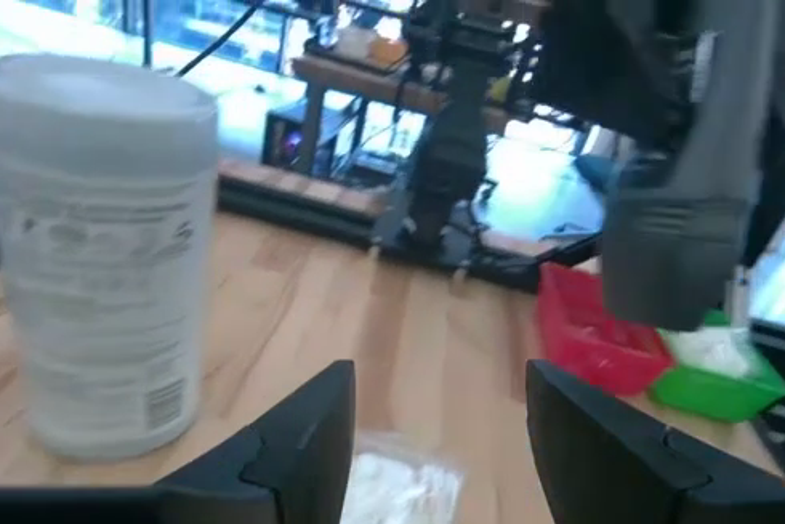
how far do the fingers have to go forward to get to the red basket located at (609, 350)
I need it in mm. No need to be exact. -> For the fingertips to be even with the red basket, the arm must advance 336 mm.
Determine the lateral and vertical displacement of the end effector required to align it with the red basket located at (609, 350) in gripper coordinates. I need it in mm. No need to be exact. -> The sideways and vertical offset from the gripper's axis to the red basket located at (609, 350) is 182 mm right and 157 mm down.
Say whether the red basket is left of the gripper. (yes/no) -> No.
